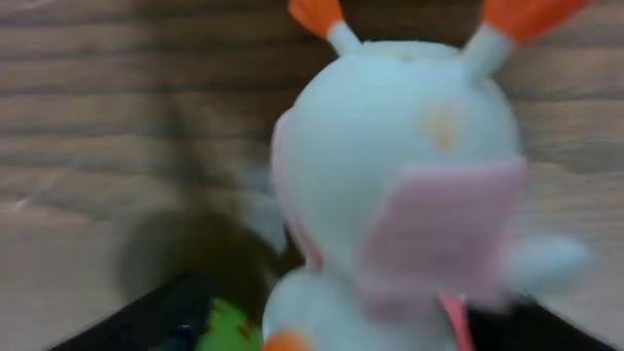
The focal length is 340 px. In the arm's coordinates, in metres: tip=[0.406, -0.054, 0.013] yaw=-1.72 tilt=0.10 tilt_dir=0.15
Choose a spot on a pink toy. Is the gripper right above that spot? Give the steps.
Pink toy: at (401, 176)
Going straight down, the gripper lands at: (328, 284)
Gap right in the picture ≈ 0.014 m
Gap up in the picture ≈ 0.045 m
Picture right, in the arm's axes = (cos(yaw), sin(yaw)) = (cos(-1.72), sin(-1.72)) = (-0.149, -0.989)
Picture up, in the arm's axes = (-sin(yaw), cos(yaw)) = (0.989, -0.149)
Move = gap right · picture right + gap up · picture up = 0.014 · (-0.149, -0.989) + 0.045 · (0.989, -0.149) = (0.042, -0.021) m
Goal = tip + move = (0.406, -0.054) + (0.042, -0.021) = (0.448, -0.075) m
Length of the move = √(0.042² + (-0.021)²) = 0.047 m
Lined up (within 0.02 m)? 0.047 ≥ 0.02, so no
